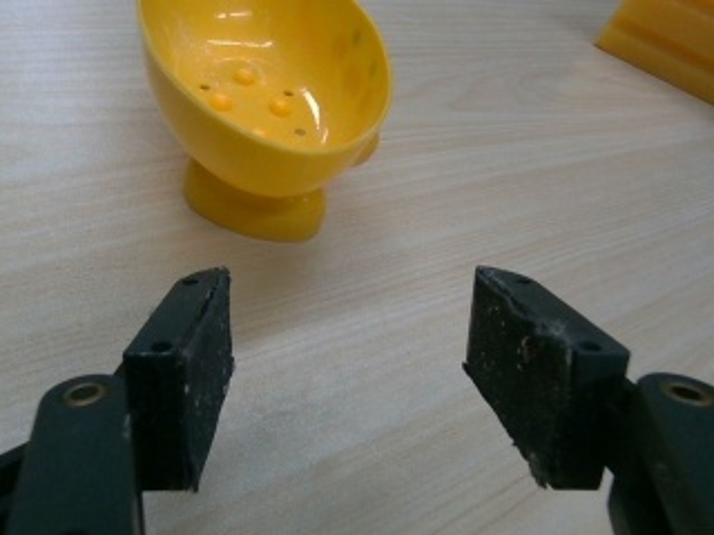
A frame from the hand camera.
Along the camera's viewing axis, the yellow cup located at (271, 105) is 6.8 inches out.
Along the camera's viewing axis, the surface at (255, 500) is 4.5 inches out.
From the lens, the surface at (74, 128) is about 6.6 inches away.
From the lens, the surface at (594, 351) is about 2.8 inches away.
Seen from the camera, the surface at (329, 108) lies at a depth of 7.0 inches.
